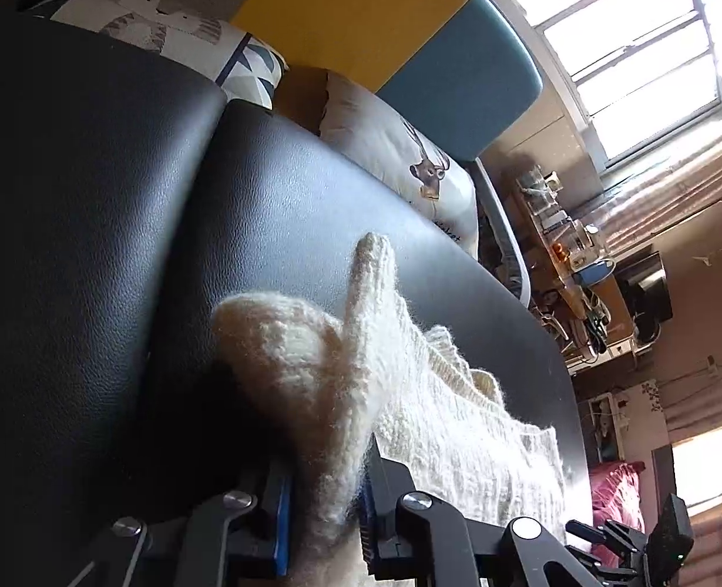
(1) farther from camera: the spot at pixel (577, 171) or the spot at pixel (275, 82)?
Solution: The spot at pixel (577, 171).
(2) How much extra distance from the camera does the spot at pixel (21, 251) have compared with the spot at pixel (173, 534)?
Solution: 55 mm.
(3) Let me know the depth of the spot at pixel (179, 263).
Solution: 183 mm.
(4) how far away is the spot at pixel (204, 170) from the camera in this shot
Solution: 228 mm.
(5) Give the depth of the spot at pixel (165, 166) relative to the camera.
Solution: 202 mm.
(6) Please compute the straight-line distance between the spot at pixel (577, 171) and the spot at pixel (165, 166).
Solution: 1723 mm.
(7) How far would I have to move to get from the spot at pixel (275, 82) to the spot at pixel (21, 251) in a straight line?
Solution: 627 mm.
